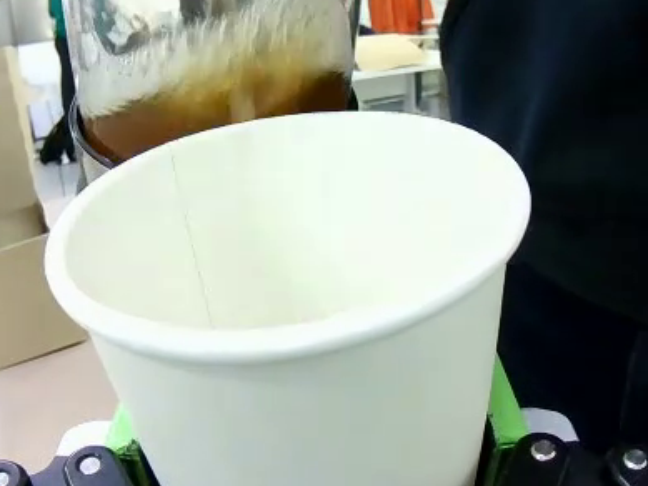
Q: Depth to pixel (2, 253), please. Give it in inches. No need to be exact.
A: approximately 15 inches
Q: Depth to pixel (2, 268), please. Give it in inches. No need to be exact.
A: approximately 15 inches
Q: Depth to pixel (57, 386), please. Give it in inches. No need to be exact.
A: approximately 15 inches
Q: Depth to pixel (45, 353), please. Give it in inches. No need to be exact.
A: approximately 17 inches
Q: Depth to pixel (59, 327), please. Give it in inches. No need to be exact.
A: approximately 17 inches
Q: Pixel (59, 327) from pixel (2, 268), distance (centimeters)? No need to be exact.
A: approximately 7 centimeters
